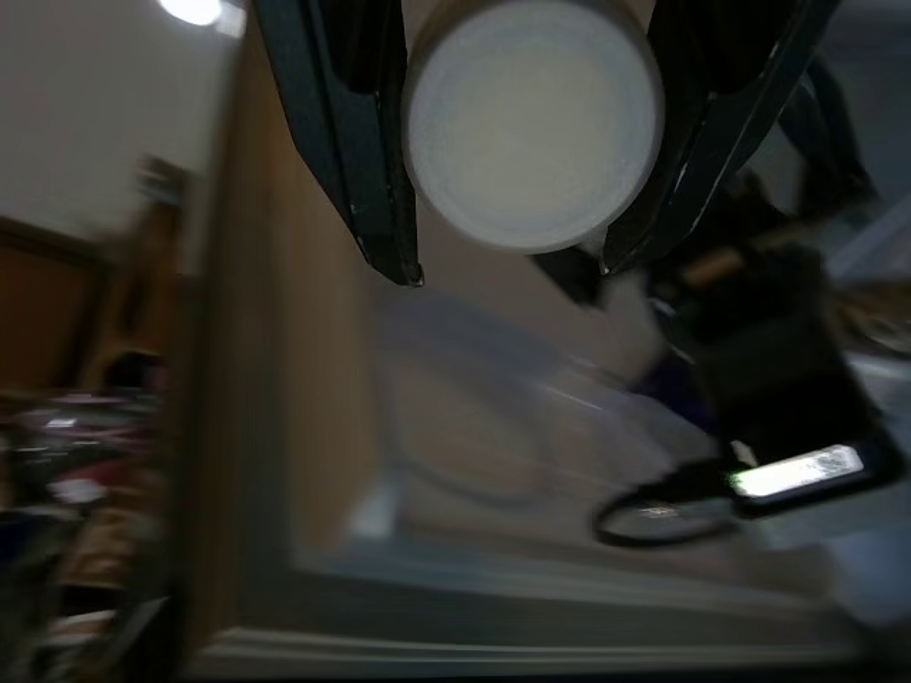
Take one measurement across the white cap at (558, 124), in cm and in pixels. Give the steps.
Real size ~ 3.6 cm
Edge pixels: (404, 92), (659, 146)
Apparent size = sqrt((659 - 404)**2 + (146 - 92)**2) = 261 px
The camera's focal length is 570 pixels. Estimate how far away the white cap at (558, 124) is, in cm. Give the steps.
Depth = focal length * real size / apparent size = 570 * 3.6 / 261 = 7.9 cm
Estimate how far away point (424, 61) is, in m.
0.07
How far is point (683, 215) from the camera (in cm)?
8.9
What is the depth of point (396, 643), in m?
0.20
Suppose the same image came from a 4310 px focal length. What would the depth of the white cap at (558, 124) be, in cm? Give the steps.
Depth = focal length * real size / apparent size = 4310 * 3.6 / 261 = 59.4 cm
